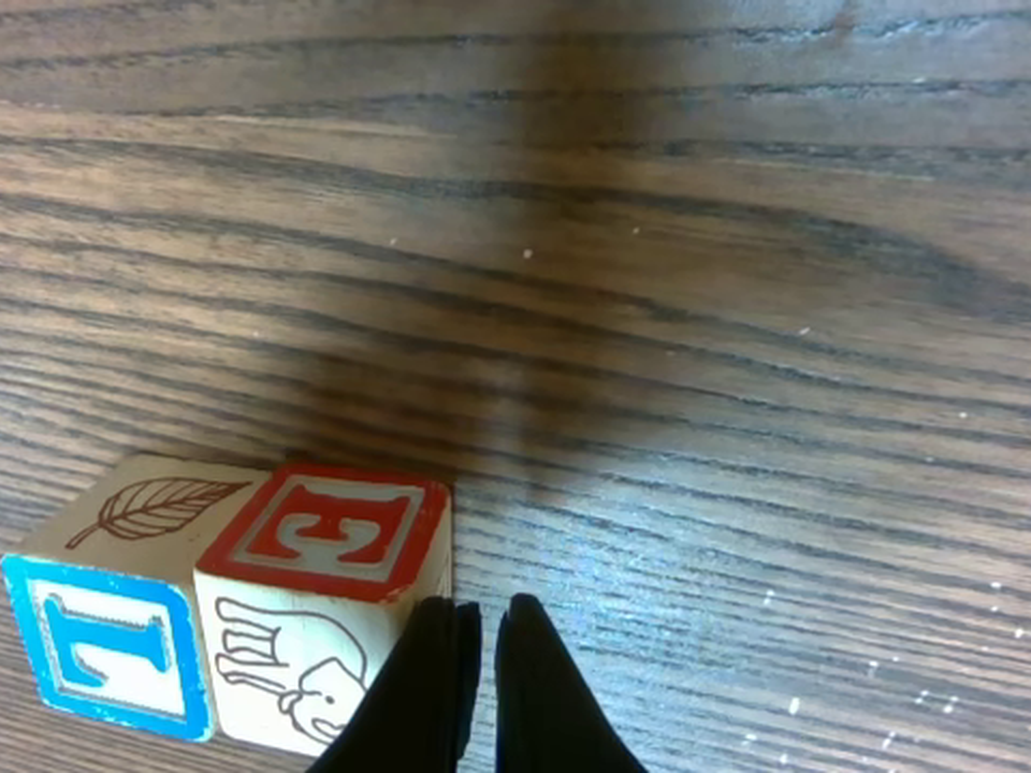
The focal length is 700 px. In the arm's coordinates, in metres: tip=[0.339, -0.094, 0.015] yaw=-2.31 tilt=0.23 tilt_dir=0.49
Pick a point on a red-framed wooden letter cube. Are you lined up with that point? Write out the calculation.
Red-framed wooden letter cube: pixel (334, 535)
Where the gripper would land: (482, 544)
Offset right in the picture ≈ -0.018 m
Offset up in the picture ≈ 0.011 m
Picture right, in the arm's axes = (cos(yaw), sin(yaw)) = (cos(-2.31), sin(-2.31)) = (-0.674, -0.739)
Picture up, in the arm's axes = (-sin(yaw), cos(yaw)) = (0.739, -0.674)
Move = offset right × picture right + offset up × picture up = -0.018 × (-0.674, -0.739) + 0.011 × (0.739, -0.674) = (0.020, 0.006) m
Goal = tip + move = (0.339, -0.094) + (0.020, 0.006) = (0.359, -0.088) m
Length of the move = √(0.020² + 0.006²) = 0.021 m
Lined up (within 0.02 m)? 0.021 ≥ 0.02, so no
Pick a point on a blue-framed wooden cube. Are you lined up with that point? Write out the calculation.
Blue-framed wooden cube: pixel (114, 658)
Where the gripper would land: (482, 544)
Offset right in the picture ≈ -0.048 m
Offset up in the picture ≈ -0.008 m
Picture right, in the arm's axes = (cos(yaw), sin(yaw)) = (cos(-2.31), sin(-2.31)) = (-0.674, -0.739)
Picture up, in the arm's axes = (-sin(yaw), cos(yaw)) = (0.739, -0.674)
Move = offset right × picture right + offset up × picture up = -0.048 × (-0.674, -0.739) + (-0.008) × (0.739, -0.674) = (0.026, 0.041) m
Goal = tip + move = (0.339, -0.094) + (0.026, 0.041) = (0.365, -0.053) m
Length of the move = √(0.026² + 0.041²) = 0.049 m
Lined up (within 0.02 m)? 0.049 ≥ 0.02, so no
